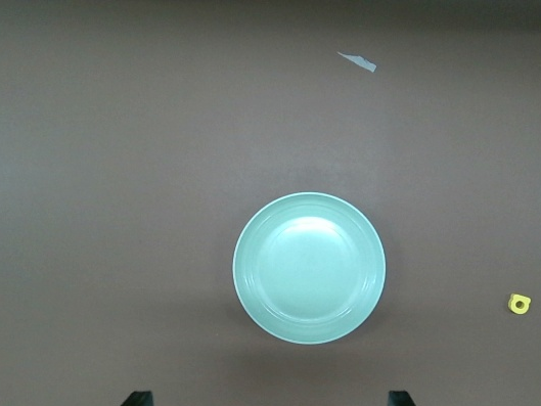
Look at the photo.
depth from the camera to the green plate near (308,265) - 21 inches.
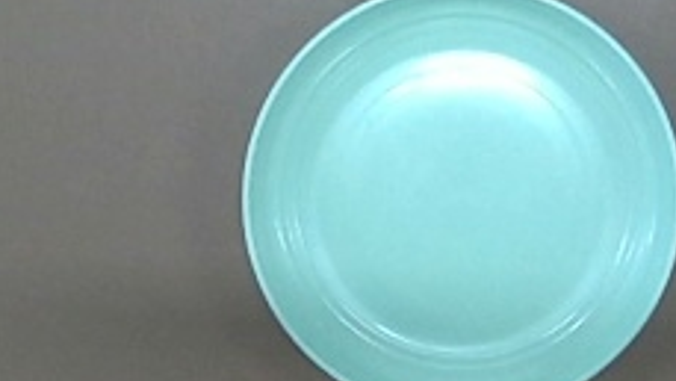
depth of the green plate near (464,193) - 21 inches.
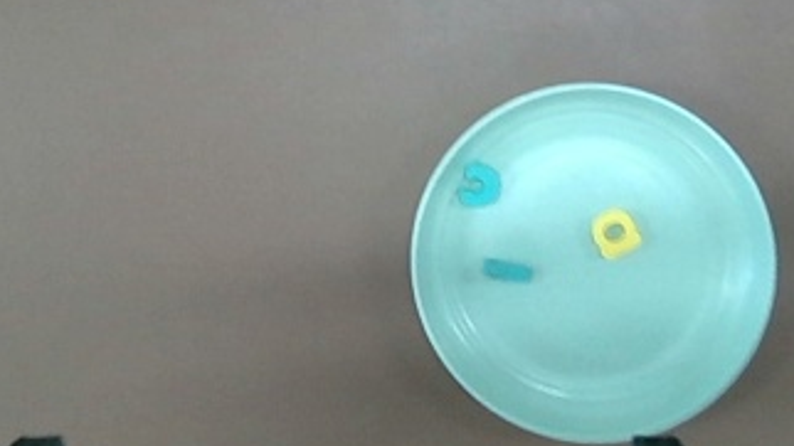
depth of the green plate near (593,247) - 21 inches.
